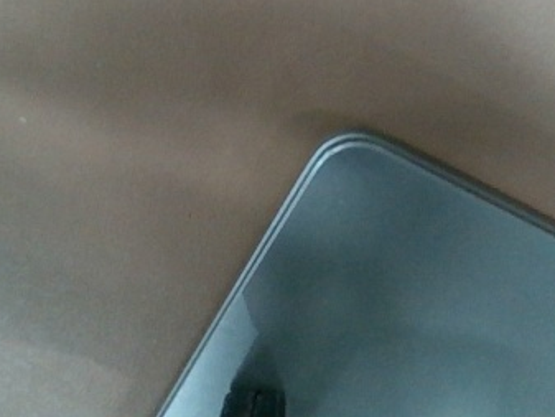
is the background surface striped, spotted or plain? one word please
plain
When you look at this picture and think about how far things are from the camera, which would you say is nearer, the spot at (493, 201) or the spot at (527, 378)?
the spot at (493, 201)
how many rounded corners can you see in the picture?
just one
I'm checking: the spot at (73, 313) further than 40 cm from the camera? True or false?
false
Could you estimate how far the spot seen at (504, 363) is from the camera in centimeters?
approx. 16.0 cm
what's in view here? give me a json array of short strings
["flat grey object with a thin rim", "brown surface", "dark tip at the bottom edge"]
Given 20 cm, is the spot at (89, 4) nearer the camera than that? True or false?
true
